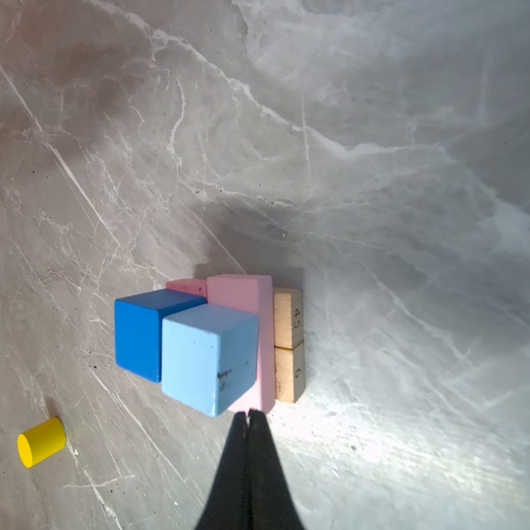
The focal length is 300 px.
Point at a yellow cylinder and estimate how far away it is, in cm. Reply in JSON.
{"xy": [41, 442], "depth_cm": 28.2}
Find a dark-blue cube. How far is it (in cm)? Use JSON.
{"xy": [138, 330], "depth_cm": 12.8}
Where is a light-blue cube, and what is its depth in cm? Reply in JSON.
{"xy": [206, 358], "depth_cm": 10.8}
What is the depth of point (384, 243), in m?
0.129
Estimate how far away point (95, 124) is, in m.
0.236
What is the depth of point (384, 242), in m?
0.129
